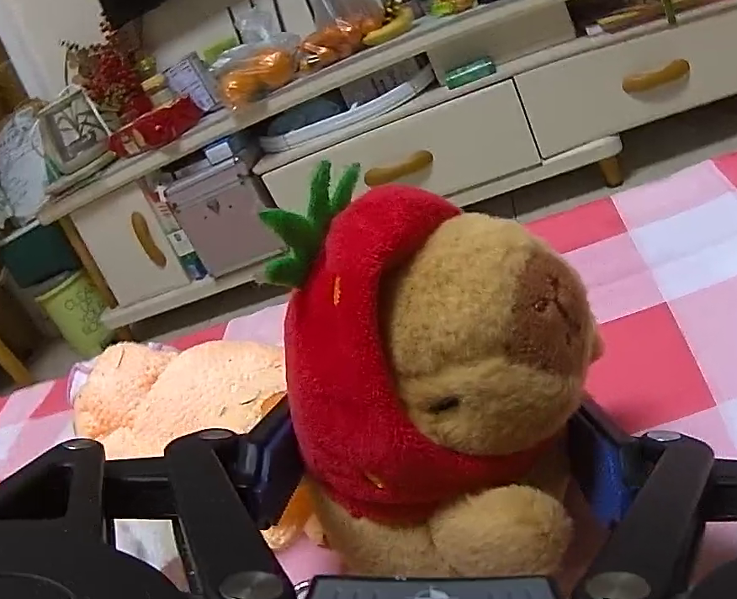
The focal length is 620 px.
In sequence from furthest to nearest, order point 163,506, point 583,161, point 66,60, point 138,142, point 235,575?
point 66,60 → point 138,142 → point 583,161 → point 163,506 → point 235,575

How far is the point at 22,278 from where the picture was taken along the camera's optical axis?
1553 millimetres

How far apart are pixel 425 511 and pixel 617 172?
1.169 m

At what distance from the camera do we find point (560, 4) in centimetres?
102.7

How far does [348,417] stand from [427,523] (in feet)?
0.089

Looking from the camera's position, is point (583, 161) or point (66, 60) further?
point (66, 60)

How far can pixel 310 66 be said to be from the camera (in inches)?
45.12

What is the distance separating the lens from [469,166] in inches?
45.96

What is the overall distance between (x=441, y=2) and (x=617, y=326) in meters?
1.024

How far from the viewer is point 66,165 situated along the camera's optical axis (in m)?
1.408

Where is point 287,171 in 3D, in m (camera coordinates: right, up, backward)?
(-0.163, 0.251, -1.218)

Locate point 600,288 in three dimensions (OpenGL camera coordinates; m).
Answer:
(0.095, 0.004, -0.246)

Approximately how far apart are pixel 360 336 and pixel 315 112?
119.2 centimetres

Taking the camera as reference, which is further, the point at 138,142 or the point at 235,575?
the point at 138,142

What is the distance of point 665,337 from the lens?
0.205 m

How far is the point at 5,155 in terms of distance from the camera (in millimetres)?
1545

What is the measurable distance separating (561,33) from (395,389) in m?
1.141

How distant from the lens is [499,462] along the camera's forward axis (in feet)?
0.328

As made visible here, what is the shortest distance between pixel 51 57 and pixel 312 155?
87.3cm

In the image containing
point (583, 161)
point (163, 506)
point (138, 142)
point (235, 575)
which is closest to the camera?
point (235, 575)

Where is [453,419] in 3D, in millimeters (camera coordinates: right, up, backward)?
(13, -18, -94)

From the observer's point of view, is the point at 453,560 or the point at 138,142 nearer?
the point at 453,560

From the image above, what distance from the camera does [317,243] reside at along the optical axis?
102 mm
